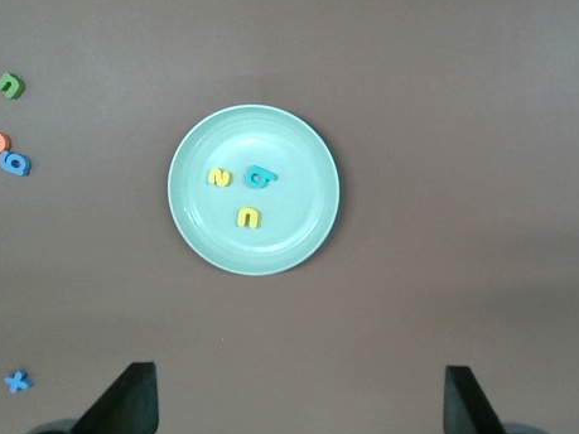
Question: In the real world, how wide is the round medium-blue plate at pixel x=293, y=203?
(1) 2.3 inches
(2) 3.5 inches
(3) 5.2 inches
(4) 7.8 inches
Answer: 4

